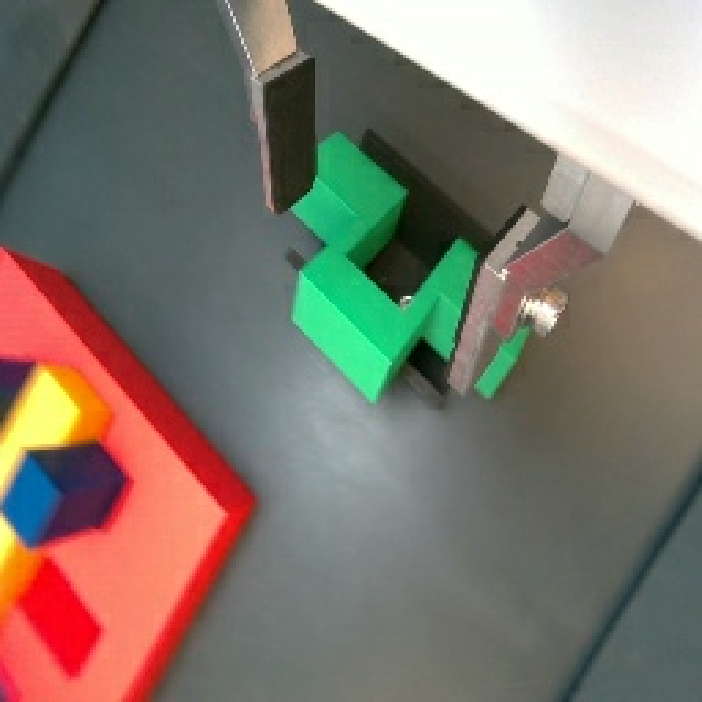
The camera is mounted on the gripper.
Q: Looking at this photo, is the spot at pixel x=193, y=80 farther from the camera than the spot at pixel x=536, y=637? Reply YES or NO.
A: YES
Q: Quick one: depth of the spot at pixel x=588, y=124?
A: 6.4 centimeters
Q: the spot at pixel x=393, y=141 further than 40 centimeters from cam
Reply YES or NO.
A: NO
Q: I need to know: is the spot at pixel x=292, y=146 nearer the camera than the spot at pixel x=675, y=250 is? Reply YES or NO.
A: YES
